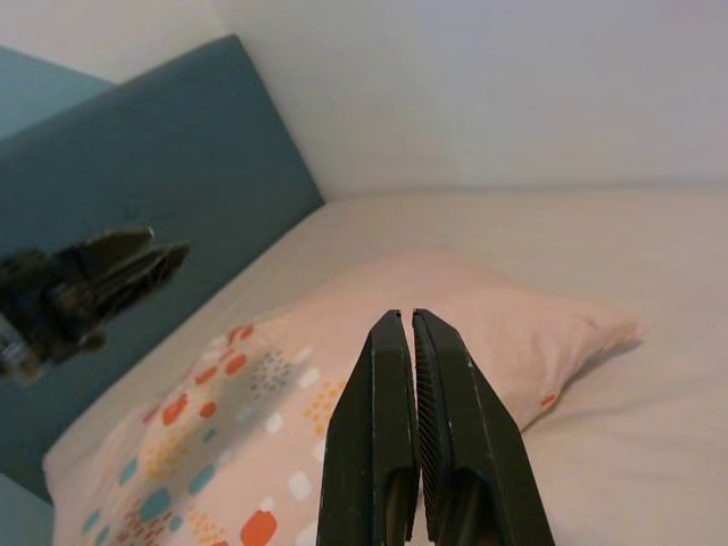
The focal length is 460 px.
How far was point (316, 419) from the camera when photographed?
0.427 meters

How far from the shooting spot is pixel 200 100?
3.143 ft

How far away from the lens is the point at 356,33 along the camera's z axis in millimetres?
820

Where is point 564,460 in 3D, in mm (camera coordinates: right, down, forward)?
(190, 185, 437)

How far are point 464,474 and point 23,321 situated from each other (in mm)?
264

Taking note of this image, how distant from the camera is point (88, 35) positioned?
88.1 cm

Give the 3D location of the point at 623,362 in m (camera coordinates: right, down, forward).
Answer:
(0.277, 0.103, 0.491)

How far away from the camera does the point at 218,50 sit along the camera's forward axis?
0.976 meters

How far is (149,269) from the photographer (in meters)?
0.297

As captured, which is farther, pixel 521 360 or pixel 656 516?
pixel 521 360

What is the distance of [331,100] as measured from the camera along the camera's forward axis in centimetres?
95.2

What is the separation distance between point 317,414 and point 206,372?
0.169m

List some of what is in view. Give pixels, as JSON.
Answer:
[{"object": "headboard", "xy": [148, 158]}]

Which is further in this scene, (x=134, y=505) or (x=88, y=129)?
(x=88, y=129)

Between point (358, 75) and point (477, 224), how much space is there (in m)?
0.362

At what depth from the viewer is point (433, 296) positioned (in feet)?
1.664

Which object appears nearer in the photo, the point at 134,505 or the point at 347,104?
the point at 134,505

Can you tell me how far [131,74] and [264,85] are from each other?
0.273m
